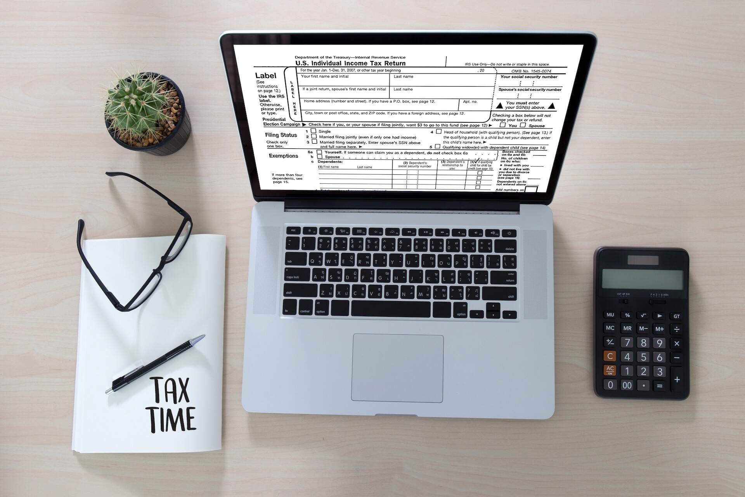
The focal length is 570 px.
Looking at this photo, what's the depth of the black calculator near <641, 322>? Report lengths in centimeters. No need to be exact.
65cm
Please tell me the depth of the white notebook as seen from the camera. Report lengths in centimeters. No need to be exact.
67cm
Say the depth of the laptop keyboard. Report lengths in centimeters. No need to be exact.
66cm
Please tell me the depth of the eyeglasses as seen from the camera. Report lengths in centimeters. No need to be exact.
66cm
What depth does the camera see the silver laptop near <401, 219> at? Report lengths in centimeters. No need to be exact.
67cm
